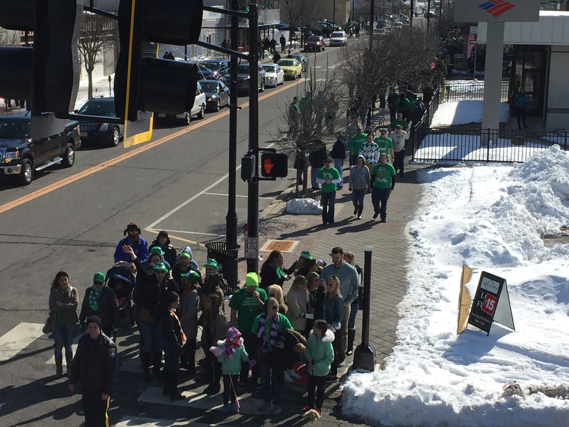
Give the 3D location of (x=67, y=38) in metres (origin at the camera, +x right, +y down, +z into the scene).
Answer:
(-1.19, -0.96, 4.46)

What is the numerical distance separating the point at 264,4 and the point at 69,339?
70509 mm

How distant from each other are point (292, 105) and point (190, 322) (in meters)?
11.4

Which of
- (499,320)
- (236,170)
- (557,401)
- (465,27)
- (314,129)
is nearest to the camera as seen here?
(557,401)

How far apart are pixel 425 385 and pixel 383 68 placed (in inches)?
872

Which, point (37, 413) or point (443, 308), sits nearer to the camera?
point (37, 413)

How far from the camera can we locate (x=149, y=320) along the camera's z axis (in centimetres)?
1018

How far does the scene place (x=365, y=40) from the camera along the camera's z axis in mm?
41741

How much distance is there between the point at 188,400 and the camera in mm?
9990

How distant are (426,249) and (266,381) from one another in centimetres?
702

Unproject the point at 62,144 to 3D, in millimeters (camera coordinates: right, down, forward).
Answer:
(-6473, -2012, 23622)

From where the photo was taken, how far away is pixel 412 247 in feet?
53.1

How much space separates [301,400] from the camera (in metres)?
10.1

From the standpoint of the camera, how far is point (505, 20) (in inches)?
1067

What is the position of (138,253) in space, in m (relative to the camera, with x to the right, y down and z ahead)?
(-2.37, 0.65, 13.18)

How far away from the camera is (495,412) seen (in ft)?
30.2

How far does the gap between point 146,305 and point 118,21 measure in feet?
20.9

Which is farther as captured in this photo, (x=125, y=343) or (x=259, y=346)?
(x=125, y=343)

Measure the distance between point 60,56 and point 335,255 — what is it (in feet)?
22.7

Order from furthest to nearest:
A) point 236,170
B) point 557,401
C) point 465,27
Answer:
1. point 465,27
2. point 236,170
3. point 557,401

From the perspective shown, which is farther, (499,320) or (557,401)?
(499,320)

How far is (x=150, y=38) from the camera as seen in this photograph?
462cm

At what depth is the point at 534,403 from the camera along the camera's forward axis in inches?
362
